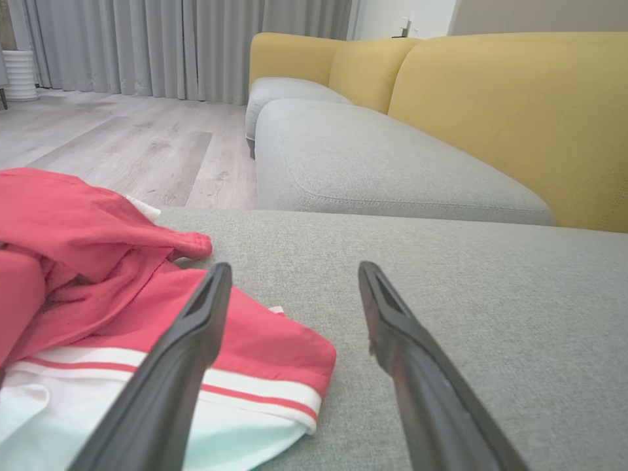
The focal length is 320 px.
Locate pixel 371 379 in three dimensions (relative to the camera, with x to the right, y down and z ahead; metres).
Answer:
(0.032, 0.079, 0.172)

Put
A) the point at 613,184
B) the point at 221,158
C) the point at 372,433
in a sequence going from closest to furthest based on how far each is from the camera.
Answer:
1. the point at 372,433
2. the point at 613,184
3. the point at 221,158

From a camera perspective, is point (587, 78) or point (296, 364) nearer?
point (296, 364)

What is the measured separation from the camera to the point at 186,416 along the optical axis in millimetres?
65

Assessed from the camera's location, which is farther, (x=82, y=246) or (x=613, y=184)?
(x=613, y=184)

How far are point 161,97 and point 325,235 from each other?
3498 millimetres

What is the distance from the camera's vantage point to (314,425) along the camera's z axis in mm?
141

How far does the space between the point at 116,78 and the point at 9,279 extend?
3746mm

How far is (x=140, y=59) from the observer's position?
299.5 cm

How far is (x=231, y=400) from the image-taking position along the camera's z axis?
14.5 cm

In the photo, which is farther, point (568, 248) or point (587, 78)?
point (587, 78)

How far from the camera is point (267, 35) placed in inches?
102.05

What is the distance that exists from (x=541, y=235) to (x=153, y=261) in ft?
1.400

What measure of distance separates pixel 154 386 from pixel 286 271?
7.50 inches

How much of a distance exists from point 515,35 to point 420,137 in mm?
382

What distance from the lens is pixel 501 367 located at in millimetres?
191

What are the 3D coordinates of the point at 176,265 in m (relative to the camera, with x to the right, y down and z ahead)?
(-0.104, 0.023, 0.236)

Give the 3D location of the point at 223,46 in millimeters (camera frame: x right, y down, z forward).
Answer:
(-878, -1837, 3103)

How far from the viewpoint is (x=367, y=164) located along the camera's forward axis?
62.8 cm

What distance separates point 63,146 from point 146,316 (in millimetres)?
1872

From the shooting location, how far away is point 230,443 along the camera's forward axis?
0.128m

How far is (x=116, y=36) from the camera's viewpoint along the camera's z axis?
2871 mm

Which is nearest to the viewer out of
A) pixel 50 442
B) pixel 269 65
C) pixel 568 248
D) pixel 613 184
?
pixel 50 442
